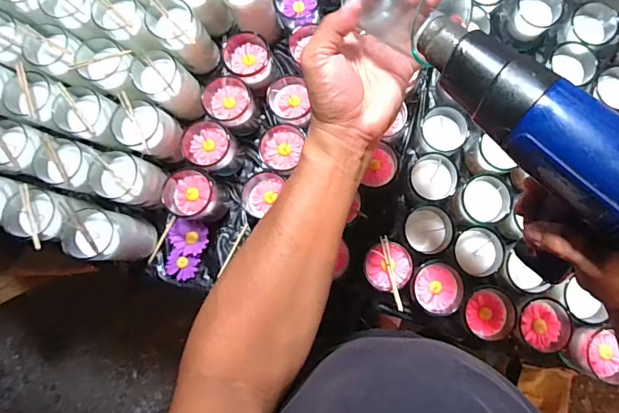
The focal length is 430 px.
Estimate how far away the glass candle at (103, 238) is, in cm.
61.9
